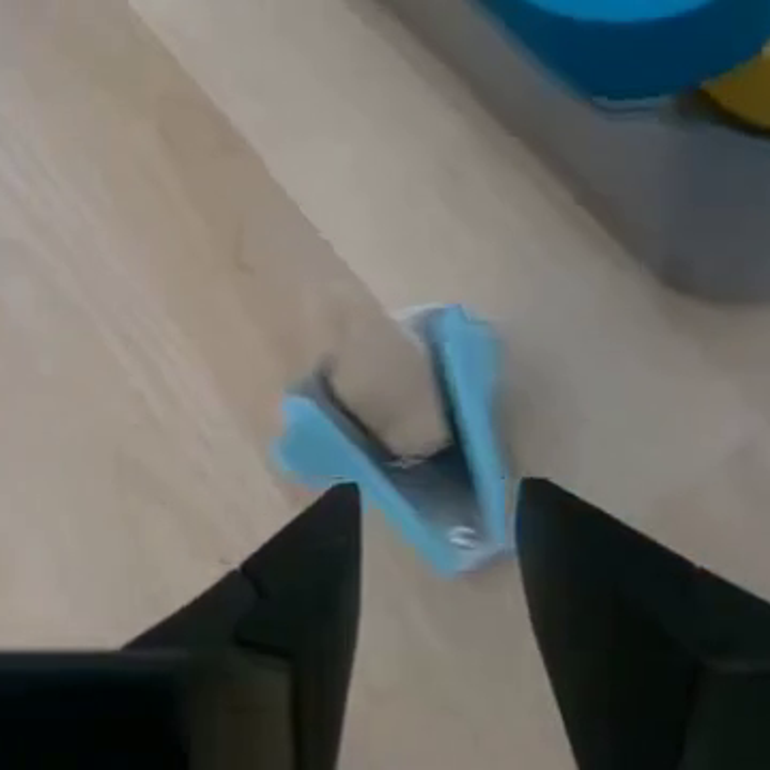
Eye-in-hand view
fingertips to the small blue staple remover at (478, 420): 4.2cm
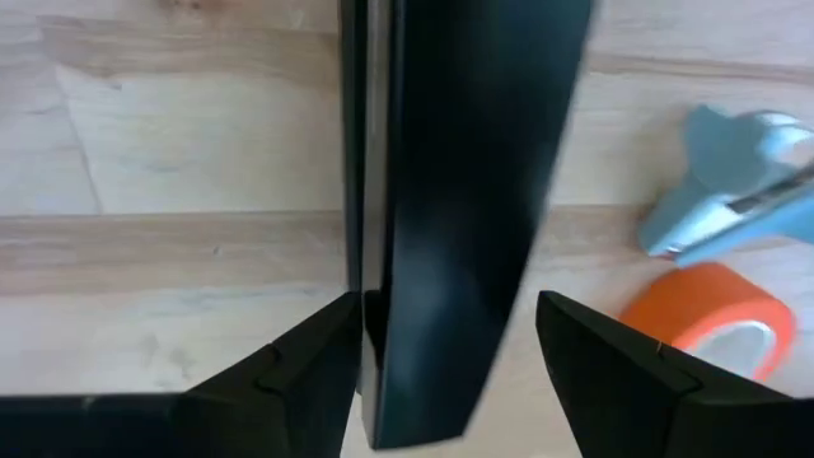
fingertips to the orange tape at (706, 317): 9.9cm
